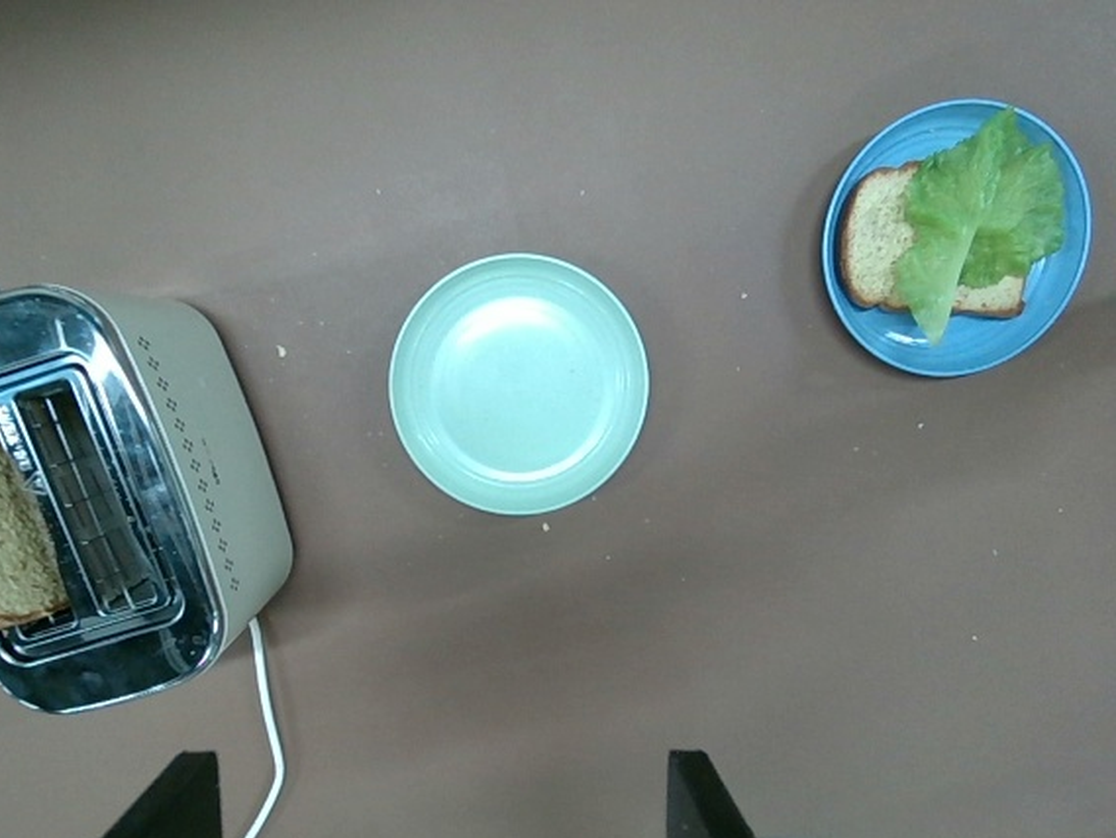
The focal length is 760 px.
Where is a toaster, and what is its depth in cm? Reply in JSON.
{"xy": [216, 473], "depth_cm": 49.5}
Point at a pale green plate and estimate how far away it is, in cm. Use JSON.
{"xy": [518, 383], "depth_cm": 59.9}
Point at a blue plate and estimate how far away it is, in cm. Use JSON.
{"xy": [989, 358], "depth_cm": 58.0}
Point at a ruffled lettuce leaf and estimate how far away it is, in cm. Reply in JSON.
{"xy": [983, 197], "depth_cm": 53.1}
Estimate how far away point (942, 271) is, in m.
0.53
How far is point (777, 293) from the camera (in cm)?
59.2
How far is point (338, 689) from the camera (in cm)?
65.4
